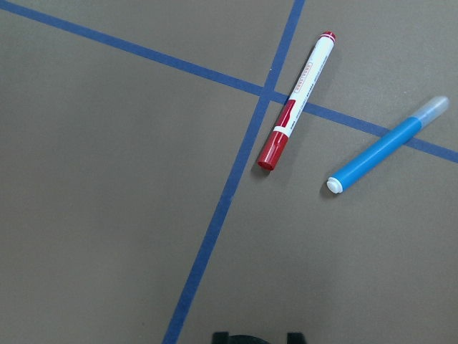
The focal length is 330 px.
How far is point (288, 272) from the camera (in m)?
0.257
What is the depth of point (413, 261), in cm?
26.0
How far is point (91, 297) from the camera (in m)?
0.249
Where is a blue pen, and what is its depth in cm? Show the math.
Position in the image: (346, 177)
Endpoints: (383, 136), (393, 150)
Apparent size = sqrt((393 - 383)^2 + (150 - 136)^2) = 17 px
Physical size: about 1.5 cm
Depth = focal length * physical size / apparent size = 330 * 1.5 / 17 = 29.1 cm
